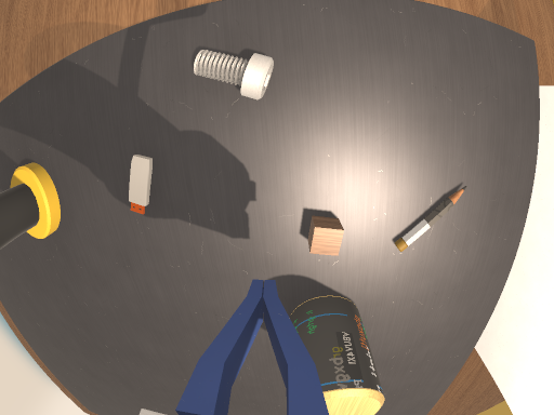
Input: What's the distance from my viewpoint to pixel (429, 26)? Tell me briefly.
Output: Close to 144 mm.
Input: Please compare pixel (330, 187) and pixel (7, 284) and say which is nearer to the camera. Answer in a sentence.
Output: Pixel (330, 187) is closest.
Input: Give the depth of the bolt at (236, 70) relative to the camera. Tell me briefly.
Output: Roughly 147 mm.
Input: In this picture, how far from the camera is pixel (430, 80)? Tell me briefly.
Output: 161 mm or so.
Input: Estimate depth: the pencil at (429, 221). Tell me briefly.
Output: About 192 mm.
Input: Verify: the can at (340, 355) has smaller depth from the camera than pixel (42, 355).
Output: yep
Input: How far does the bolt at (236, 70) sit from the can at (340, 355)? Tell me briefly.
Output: Approximately 210 mm.
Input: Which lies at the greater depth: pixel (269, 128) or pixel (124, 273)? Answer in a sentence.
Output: Pixel (124, 273) lies farther out.
